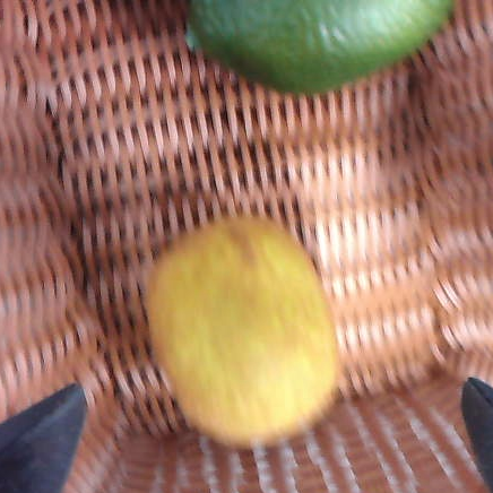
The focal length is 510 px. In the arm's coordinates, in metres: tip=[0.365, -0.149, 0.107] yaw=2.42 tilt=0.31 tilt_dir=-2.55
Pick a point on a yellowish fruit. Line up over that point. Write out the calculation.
Yellowish fruit: at (242, 330)
Spot straight below the gripper: (271, 370)
Gap right in the image ~ -0.008 m
Gap up in the image ~ 0.011 m
Image right, in the arm's axes = (cos(yaw), sin(yaw)) = (cos(2.42), sin(2.42)) = (-0.751, 0.661)
Image up, in the arm's axes = (-sin(yaw), cos(yaw)) = (-0.661, -0.751)
Move = gap right * image right + gap up * image up = -0.008 * (-0.751, 0.661) + 0.011 * (-0.661, -0.751) = (-0.001, -0.014) m
Target = tip + move = (0.365, -0.149) + (-0.001, -0.014) = (0.364, -0.163) m
Distance to move = sqrt((-0.001)**2 + (-0.014)**2) = 0.014 m
Lined up to begin with (within 0.02 m)? 0.014 < 0.02, so yes
